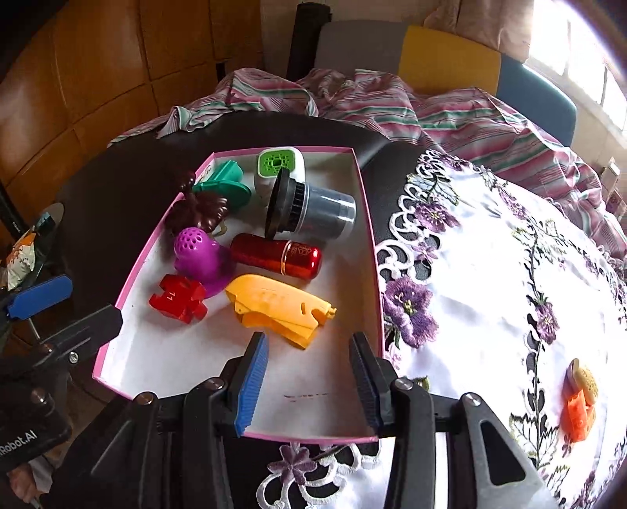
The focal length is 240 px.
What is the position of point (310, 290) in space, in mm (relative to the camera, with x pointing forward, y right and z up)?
(183, 2, -13)

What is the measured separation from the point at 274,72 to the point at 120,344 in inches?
62.93

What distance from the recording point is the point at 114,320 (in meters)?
0.093

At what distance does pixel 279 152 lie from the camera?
22.5 centimetres

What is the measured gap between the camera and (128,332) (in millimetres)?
151

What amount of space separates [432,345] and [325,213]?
0.128 metres

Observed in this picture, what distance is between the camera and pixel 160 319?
0.168m

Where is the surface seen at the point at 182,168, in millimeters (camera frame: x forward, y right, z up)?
(335, -209, 176)

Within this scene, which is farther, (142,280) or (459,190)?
(459,190)

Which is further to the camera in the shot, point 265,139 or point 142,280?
point 265,139

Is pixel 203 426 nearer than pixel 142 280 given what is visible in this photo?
Yes

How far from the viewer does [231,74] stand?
1.813ft

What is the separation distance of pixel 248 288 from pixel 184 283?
59 millimetres

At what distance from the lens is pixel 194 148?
383 millimetres

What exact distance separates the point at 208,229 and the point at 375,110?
561mm

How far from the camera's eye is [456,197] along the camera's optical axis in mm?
273

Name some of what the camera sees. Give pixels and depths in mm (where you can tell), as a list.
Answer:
- white embroidered cloth [490, 274]: 198 mm
- black-capped cup [314, 210]: 174 mm
- pink-rimmed white box [364, 219]: 195 mm
- brown flower-shaped lid [200, 212]: 193 mm
- red cylinder [274, 255]: 175 mm
- orange-and-yellow toy [580, 399]

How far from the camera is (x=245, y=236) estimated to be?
0.189 metres
